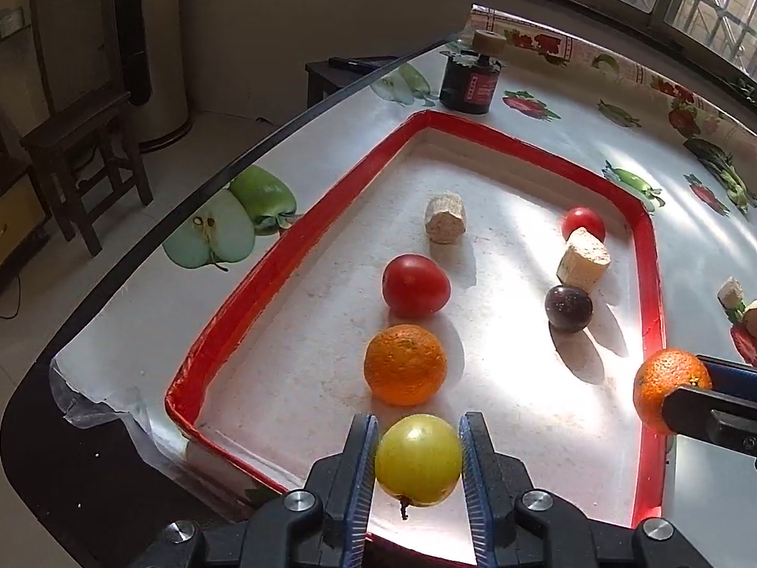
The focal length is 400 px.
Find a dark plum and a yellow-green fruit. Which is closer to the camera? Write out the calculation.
Dark plum: pixel (567, 307), depth ~ 20.9 cm
Yellow-green fruit: pixel (417, 459), depth ~ 10.7 cm
Compare the depths: 10.7 < 20.9
Closer: yellow-green fruit
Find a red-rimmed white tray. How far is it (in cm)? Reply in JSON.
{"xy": [528, 152], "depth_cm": 30.4}
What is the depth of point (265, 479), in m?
0.12
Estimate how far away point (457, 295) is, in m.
0.23
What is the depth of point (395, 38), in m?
1.25
